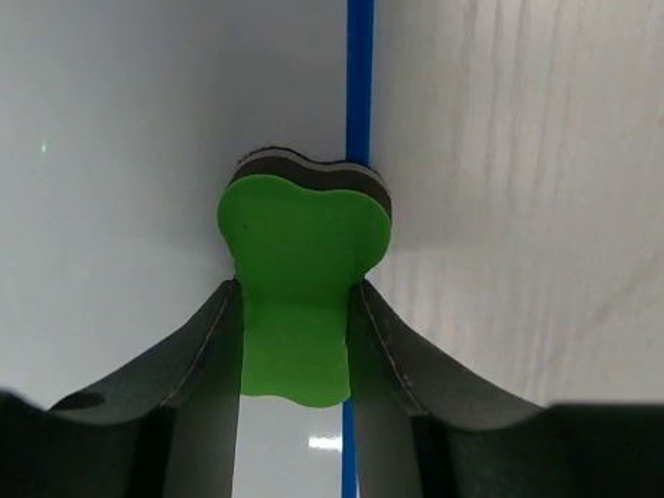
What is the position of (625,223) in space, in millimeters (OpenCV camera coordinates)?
(77, -7, 151)

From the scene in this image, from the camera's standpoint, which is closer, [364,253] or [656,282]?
[364,253]

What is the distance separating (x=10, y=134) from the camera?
0.464ft

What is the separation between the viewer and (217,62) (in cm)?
13.0

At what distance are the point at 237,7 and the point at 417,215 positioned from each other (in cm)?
6.9

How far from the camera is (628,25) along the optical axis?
12.4 cm

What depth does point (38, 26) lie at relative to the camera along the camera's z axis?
0.13 metres

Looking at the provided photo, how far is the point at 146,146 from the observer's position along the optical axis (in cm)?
14.2

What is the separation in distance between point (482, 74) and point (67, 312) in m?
0.14

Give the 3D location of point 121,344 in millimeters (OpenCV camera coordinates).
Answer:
(-68, 31, 180)

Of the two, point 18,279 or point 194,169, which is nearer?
point 194,169

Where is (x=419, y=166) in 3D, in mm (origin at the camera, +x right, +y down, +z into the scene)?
(22, -21, 144)

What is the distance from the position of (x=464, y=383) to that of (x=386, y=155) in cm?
7.1

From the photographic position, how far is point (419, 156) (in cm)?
14.2

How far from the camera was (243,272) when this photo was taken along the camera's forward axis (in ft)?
0.46

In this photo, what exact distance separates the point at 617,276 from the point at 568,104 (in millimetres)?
54

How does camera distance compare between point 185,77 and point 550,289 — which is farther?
point 550,289

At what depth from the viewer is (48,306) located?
0.567ft

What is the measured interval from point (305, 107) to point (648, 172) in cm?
8.7

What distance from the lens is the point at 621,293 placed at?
0.16 m
